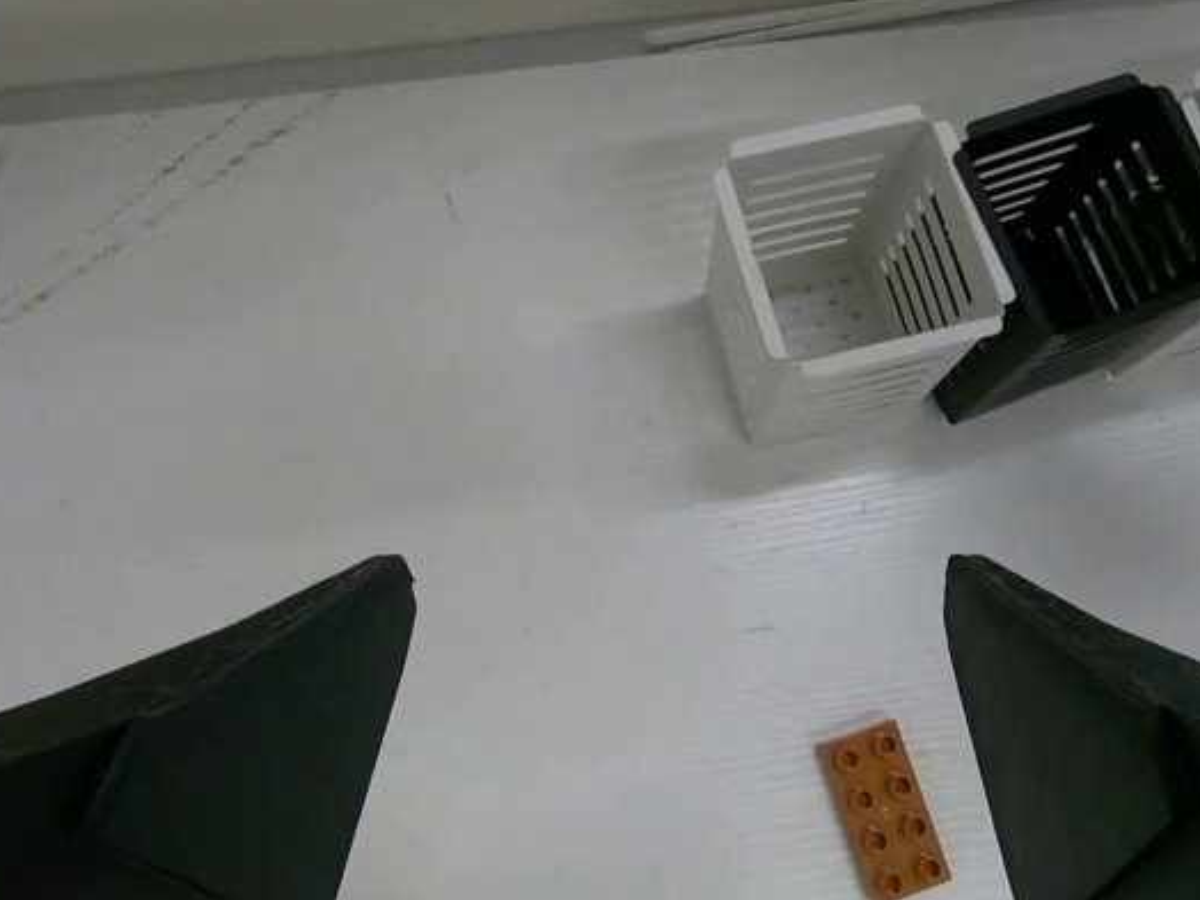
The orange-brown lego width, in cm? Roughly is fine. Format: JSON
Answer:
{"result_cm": 3}
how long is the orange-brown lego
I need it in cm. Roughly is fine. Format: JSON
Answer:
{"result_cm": 6}
